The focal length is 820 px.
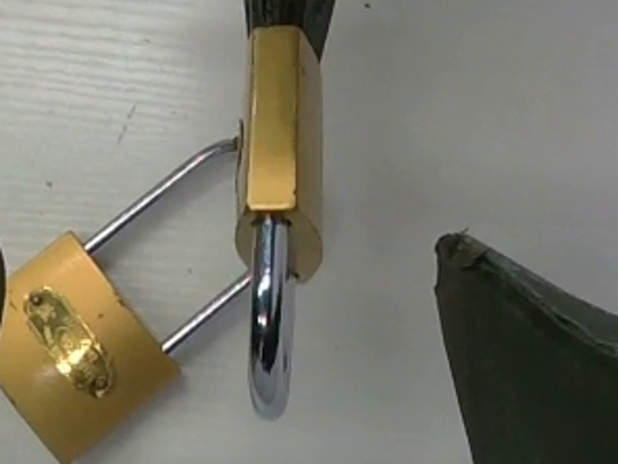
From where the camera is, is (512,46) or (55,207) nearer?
(55,207)

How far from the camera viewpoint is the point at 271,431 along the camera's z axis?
26.0cm

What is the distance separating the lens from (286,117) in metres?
0.15

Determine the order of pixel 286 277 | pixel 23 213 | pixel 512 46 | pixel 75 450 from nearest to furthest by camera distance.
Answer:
pixel 286 277 → pixel 75 450 → pixel 23 213 → pixel 512 46

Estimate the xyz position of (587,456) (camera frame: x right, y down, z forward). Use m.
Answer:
(0.031, 0.025, 0.095)

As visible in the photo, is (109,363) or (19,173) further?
(19,173)

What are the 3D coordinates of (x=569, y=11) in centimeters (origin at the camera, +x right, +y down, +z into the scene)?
(9.1, -7.8, 28.8)

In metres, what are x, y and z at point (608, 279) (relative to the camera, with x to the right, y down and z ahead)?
(0.097, 0.015, 0.276)

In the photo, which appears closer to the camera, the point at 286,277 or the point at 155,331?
the point at 286,277

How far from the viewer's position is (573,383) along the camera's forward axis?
0.321ft

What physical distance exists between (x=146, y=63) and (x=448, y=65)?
0.10 meters

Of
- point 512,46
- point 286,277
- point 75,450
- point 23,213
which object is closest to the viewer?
point 286,277

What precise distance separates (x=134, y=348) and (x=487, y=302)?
0.14 metres

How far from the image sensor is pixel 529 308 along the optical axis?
111 mm

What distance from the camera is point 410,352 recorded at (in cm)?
26.7

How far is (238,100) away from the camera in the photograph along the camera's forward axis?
273mm

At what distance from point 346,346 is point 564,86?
0.382 ft

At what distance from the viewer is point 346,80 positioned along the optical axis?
0.28 meters

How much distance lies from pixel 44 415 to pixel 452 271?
5.85 inches

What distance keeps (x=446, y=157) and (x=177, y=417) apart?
0.400 ft

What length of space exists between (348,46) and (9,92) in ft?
0.39

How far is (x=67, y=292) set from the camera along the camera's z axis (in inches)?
9.65

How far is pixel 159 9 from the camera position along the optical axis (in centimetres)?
27.5
